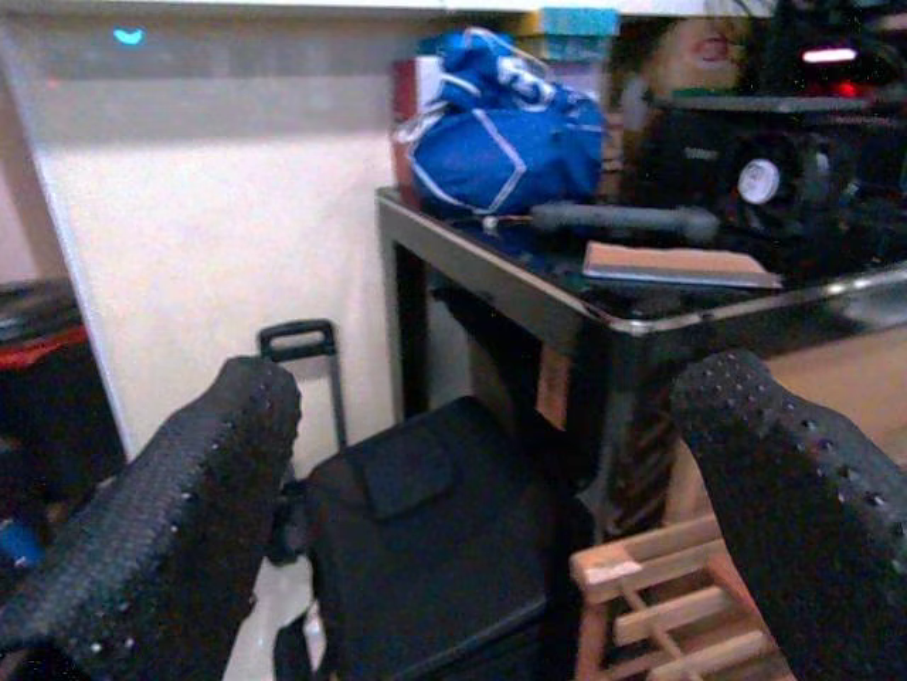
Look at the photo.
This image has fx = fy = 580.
**Question:** how wide is the blue bag, more than 0.2 metres? Format: JSON
**Answer:** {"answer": true}

**Question:** I want to know how far the trolley handle is from the blue bag. I need it in m. Format: JSON
**Answer:** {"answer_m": 0.510}

